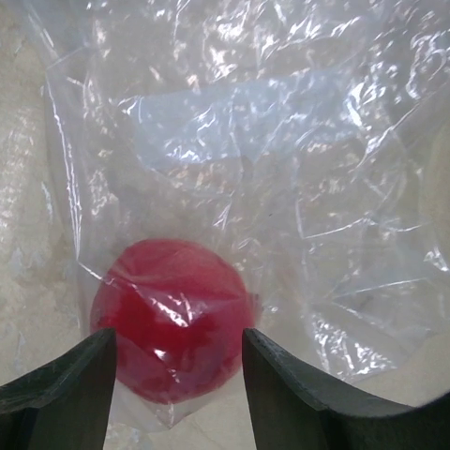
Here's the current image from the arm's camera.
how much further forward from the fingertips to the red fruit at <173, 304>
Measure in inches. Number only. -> 0.5
